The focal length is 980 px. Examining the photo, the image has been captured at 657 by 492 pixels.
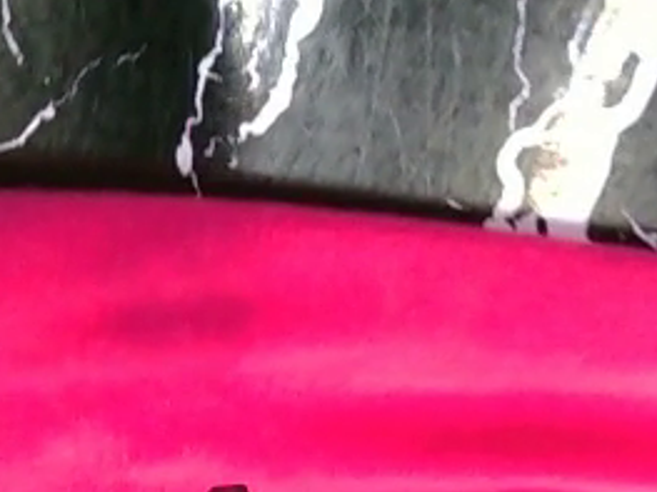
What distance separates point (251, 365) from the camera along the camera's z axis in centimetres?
16.3

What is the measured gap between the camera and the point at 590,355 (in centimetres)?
17.6

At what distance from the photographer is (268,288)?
0.157m

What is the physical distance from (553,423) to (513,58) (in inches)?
2.75

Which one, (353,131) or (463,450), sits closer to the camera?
(353,131)

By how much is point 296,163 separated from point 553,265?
0.049 m

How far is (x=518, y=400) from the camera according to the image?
178 millimetres

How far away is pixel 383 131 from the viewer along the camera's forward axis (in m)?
0.152

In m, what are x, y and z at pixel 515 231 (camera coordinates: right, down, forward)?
(0.031, -0.002, 0.167)

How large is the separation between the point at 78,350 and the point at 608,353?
93 mm

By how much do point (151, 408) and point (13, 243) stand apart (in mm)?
38

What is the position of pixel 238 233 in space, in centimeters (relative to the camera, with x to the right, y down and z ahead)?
(-1.4, -0.2, 15.3)

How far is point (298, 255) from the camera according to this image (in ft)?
0.514

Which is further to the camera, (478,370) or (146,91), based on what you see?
(478,370)

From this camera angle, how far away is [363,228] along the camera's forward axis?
0.520 feet

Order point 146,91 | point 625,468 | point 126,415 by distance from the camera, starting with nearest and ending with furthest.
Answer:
point 146,91 < point 126,415 < point 625,468

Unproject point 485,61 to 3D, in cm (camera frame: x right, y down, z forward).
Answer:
(2.3, -2.7, 15.0)

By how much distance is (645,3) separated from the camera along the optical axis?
151mm

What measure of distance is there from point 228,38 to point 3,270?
47 millimetres

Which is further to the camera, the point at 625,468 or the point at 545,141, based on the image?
the point at 625,468

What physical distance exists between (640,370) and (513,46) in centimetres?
6.7

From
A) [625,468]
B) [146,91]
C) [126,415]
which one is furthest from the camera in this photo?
[625,468]

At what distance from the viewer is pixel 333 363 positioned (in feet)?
0.544
